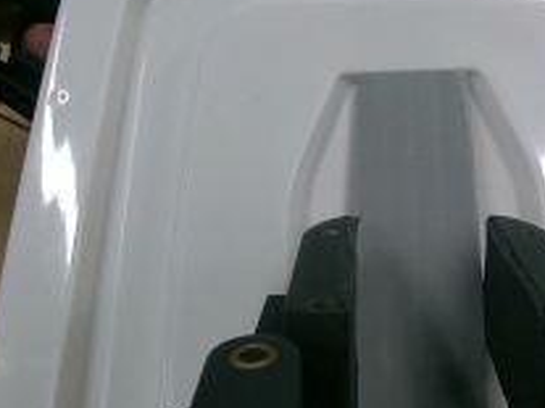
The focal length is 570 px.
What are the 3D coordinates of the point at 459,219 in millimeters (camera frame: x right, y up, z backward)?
(36, -3, -106)

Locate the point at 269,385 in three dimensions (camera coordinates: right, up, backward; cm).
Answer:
(0.0, -2.0, -6.4)

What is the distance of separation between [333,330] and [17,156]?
370 mm

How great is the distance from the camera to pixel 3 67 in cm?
23.2

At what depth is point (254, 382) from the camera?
2.58 inches

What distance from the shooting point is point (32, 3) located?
0.281 metres

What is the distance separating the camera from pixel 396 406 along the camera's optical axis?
9.2 centimetres

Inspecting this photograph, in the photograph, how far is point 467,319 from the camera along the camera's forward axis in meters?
0.097

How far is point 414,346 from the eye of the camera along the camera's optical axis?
0.315 ft

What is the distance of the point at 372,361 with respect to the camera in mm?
95

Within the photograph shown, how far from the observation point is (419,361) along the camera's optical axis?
0.309 ft

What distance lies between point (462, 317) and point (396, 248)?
0.059ft

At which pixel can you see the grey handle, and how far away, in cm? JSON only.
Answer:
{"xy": [419, 259], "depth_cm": 10.5}
